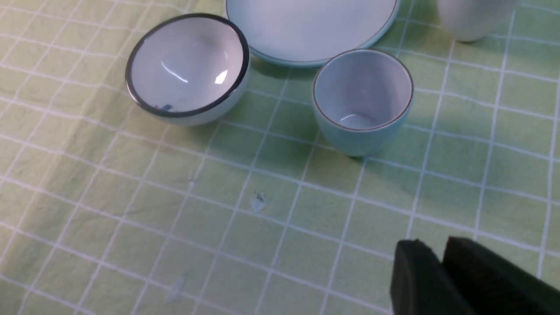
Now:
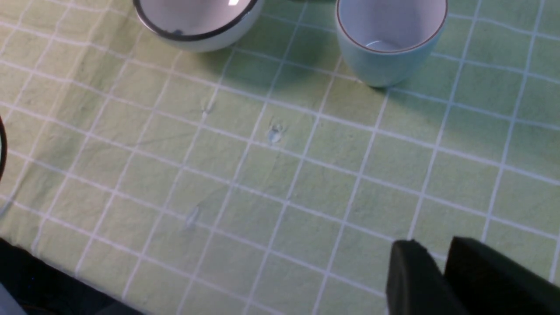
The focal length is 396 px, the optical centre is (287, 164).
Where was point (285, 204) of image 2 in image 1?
[269, 272]
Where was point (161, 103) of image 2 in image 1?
[150, 173]
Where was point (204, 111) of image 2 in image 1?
[191, 180]
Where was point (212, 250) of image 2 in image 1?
out of view
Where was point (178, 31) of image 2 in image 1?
[168, 106]
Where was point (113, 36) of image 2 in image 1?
[106, 109]
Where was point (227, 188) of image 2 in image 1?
[213, 256]
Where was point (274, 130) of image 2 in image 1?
[258, 198]
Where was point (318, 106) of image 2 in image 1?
[300, 174]
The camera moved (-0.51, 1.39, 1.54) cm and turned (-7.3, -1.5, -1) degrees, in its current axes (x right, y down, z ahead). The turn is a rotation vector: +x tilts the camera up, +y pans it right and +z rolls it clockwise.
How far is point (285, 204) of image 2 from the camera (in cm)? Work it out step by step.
Match in image 1: (269, 272)
Lens distortion: small
With the camera's turn undone = (269, 272) rotated by (7.3, 1.5, 1) degrees = (278, 219)
Parallax in y = 219 − 204 = 15 px
Pixels from centre = 219 − 164 = 55 px
Depth = (focal length × move down − pixels from centre × move ahead) ÷ parallax = (396 × 1.39 − 55 × 1.54) ÷ 15 = (550.44 − 84.7) ÷ 15 = 465.74 ÷ 15 = 31.0 cm
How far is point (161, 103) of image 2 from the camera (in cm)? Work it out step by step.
Match in image 1: (150, 173)
Lens distortion: small
With the camera's turn undone = (150, 173) rotated by (7.3, 1.5, 1) degrees = (161, 120)
Parallax in y = 120 − 103 = 17 px
Pixels from centre = 120 − 164 = -44 px
Depth = (focal length × move down − pixels from centre × move ahead) ÷ parallax = (396 × 1.39 − (-44) × 1.54) ÷ 17 = (550.44 − (-67.76)) ÷ 17 = 618.2 ÷ 17 = 36.4 cm
